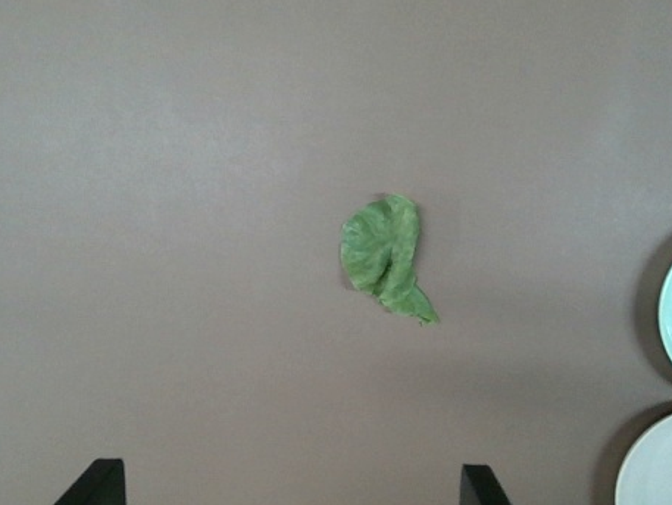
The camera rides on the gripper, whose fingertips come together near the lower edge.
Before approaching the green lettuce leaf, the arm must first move 0.064 m to the right and 0.070 m up.
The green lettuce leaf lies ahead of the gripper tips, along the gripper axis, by 0.438 m.
